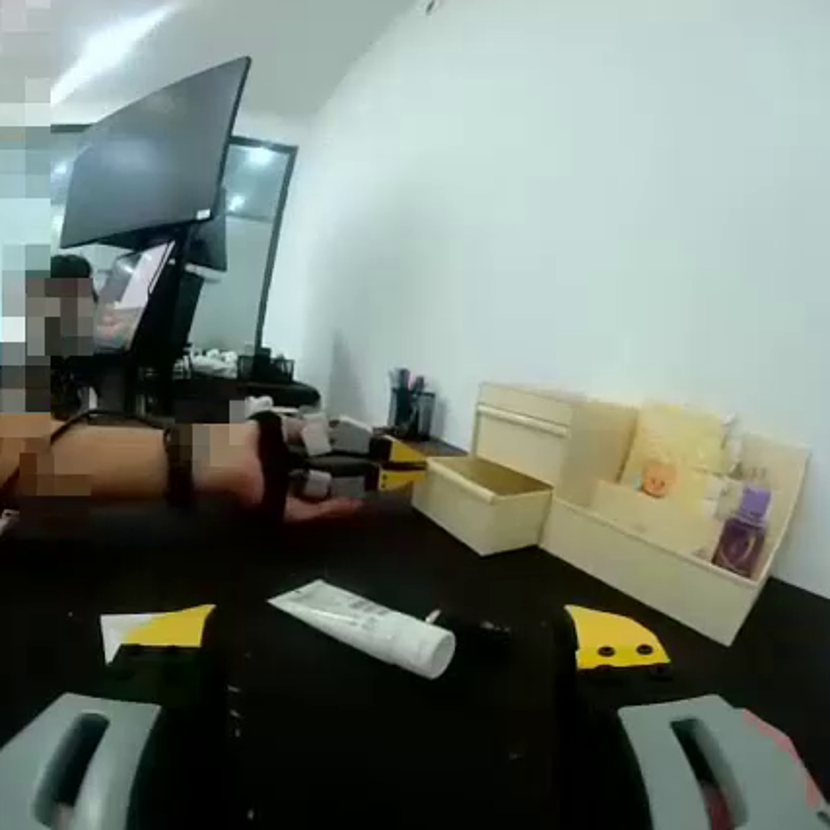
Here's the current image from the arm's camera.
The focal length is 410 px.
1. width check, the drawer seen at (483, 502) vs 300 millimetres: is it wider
no
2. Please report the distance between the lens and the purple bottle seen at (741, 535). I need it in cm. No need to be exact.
roughly 23 centimetres
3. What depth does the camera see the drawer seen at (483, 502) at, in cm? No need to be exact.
roughly 34 centimetres
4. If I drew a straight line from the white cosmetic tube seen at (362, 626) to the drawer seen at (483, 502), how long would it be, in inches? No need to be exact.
roughly 7 inches
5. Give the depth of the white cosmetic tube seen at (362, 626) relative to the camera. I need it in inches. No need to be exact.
roughly 8 inches
